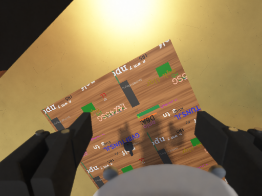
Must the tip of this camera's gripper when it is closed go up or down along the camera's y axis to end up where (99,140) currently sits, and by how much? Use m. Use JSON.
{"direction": "down", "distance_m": 0.088}

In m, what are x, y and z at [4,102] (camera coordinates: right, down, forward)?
(-0.315, 0.011, 0.363)

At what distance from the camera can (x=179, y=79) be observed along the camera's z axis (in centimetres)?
32.7

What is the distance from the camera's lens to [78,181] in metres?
0.419

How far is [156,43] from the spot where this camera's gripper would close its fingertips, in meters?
0.235

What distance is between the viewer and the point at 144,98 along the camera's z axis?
1.122 ft

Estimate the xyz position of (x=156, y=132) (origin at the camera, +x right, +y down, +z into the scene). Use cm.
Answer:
(6.2, 8.5, 36.4)

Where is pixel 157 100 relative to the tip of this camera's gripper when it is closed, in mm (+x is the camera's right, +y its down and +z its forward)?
(52, -17, 217)

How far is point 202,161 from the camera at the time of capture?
1.248ft

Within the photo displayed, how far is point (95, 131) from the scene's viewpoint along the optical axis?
0.371 metres

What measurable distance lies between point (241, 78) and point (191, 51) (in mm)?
129

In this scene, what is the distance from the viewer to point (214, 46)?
12.06 inches

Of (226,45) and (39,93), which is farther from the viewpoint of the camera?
(39,93)

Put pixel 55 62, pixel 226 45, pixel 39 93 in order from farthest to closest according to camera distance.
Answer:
1. pixel 39 93
2. pixel 55 62
3. pixel 226 45

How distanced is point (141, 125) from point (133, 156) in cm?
9.1

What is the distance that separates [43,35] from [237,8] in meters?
0.401

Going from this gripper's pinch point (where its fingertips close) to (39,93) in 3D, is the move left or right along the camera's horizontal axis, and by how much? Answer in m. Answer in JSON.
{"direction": "left", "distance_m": 0.230}

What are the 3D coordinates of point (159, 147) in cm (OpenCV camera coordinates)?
(7.3, 12.7, 37.5)

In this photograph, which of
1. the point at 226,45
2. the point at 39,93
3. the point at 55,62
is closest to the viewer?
the point at 226,45

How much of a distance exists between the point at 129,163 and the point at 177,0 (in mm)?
394

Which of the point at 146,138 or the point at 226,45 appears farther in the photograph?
the point at 146,138

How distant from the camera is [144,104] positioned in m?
0.346

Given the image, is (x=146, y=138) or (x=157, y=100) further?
(x=146, y=138)

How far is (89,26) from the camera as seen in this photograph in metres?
0.307

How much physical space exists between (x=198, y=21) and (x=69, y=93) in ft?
1.058

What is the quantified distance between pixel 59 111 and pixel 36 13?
15.82 inches

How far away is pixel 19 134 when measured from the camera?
0.386m
